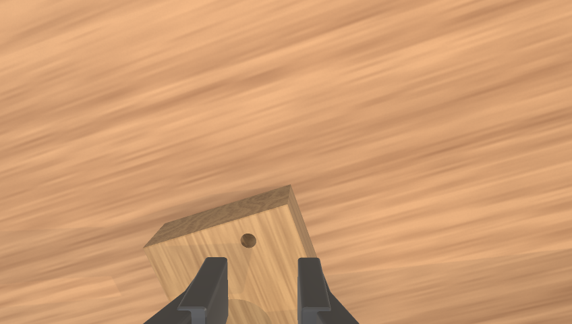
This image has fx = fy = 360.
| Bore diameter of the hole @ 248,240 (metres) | 0.008 |
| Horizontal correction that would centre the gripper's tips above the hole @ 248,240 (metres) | 0.013 |
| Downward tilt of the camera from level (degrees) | 74 |
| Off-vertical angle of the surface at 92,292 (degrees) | 90 |
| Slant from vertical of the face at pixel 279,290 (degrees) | 90 |
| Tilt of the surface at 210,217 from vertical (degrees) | 0 |
